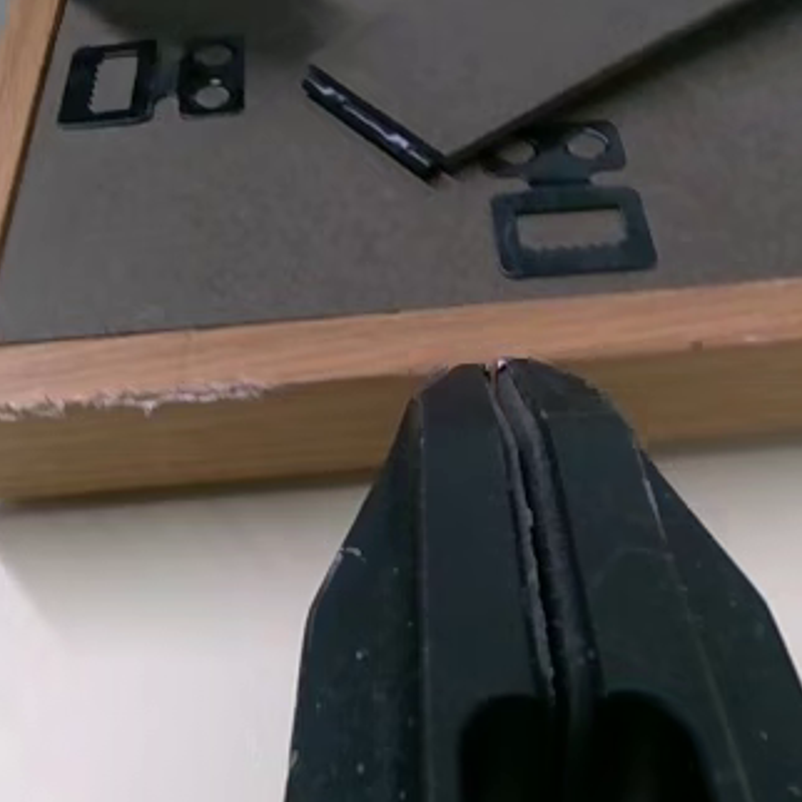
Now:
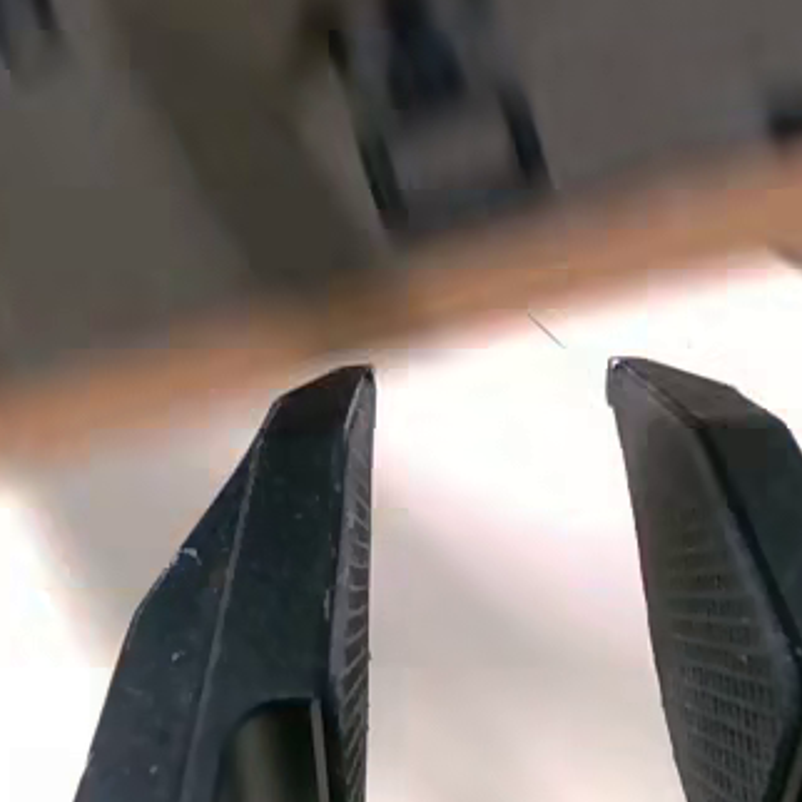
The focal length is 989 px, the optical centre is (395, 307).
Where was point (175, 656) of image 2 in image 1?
on the gripper
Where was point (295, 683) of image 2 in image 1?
on the gripper
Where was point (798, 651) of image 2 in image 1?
on the gripper
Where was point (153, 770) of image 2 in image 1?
on the gripper
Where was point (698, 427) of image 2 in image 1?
on the gripper
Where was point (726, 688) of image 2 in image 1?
on the gripper
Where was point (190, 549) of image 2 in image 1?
on the gripper
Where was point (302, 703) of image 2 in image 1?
on the gripper
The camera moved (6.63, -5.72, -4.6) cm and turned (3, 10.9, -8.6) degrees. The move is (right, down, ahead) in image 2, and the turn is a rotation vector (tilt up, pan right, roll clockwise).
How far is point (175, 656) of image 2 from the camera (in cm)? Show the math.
In image 1: it moves with the camera, so can't triangulate
Depth by eye ≈ 6.3 cm
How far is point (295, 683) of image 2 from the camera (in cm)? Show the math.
In image 1: it moves with the camera, so can't triangulate
Depth by eye ≈ 6.0 cm
